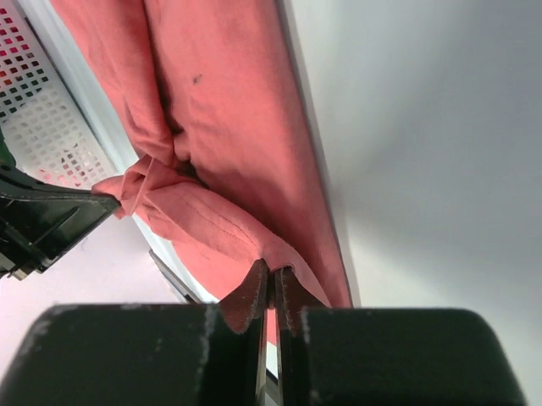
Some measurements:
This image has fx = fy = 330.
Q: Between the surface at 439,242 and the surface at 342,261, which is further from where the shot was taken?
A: The surface at 342,261.
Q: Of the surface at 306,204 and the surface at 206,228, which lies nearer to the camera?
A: The surface at 306,204.
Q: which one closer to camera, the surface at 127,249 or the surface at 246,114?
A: The surface at 246,114.
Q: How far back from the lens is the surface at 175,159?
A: Around 23.7 centimeters.
